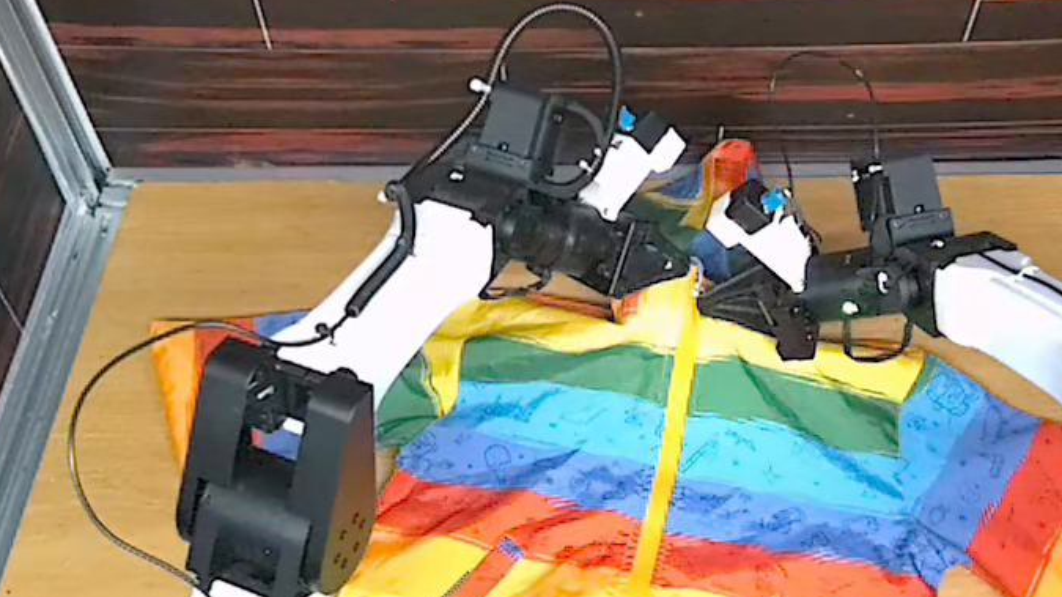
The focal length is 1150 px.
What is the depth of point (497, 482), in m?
0.997
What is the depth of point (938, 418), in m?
1.016
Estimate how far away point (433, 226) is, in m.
0.743
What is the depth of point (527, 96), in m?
0.827
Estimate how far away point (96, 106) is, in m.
1.188
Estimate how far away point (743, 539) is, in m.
0.964
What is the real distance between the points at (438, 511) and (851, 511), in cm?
35.0
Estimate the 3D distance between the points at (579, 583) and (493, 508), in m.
0.106
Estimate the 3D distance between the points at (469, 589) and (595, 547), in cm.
10.8
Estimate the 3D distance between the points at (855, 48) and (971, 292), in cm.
45.9
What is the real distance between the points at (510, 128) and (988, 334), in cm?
35.5
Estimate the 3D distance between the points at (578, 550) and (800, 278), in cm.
28.8
